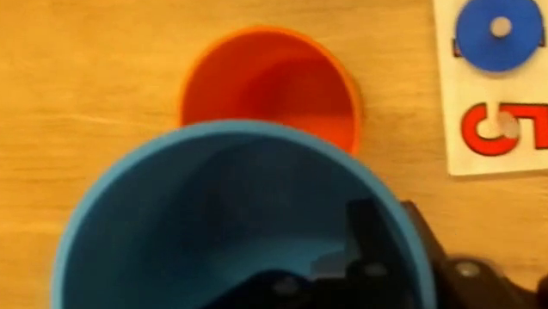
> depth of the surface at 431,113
0.322 m
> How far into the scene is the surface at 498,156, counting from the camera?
0.306 m
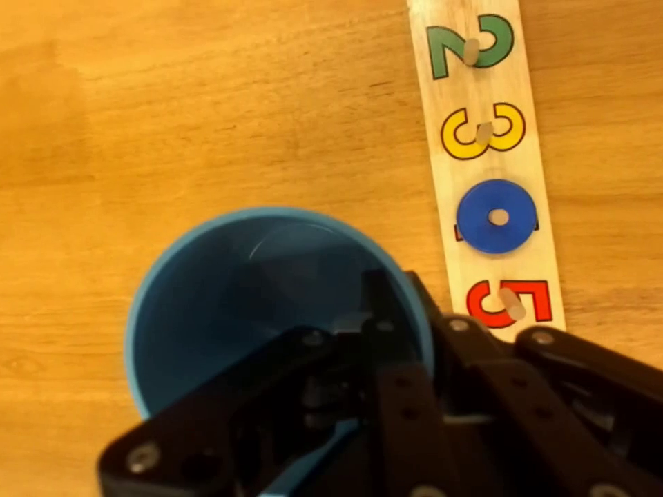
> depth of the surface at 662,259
0.265 m
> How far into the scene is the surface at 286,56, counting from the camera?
0.301 m
